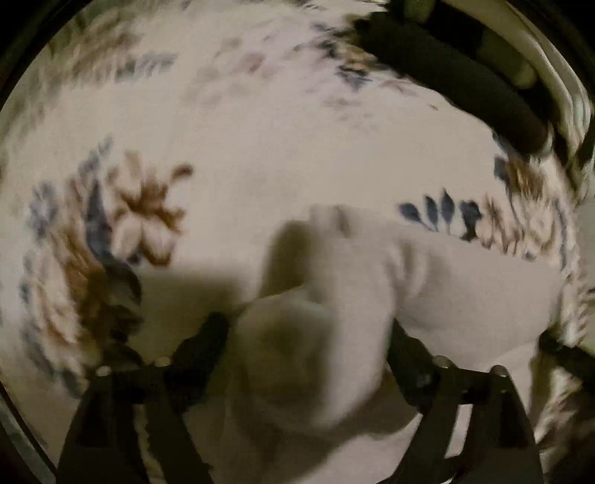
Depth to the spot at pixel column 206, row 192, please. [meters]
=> 0.138 meters.
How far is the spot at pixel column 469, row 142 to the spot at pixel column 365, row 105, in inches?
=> 5.1 inches.
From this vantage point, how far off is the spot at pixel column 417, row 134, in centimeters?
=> 16.9 centimeters.
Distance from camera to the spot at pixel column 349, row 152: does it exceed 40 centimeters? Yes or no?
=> No.
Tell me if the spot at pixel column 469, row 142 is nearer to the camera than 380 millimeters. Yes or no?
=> Yes.
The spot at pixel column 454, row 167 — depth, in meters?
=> 0.163 meters.
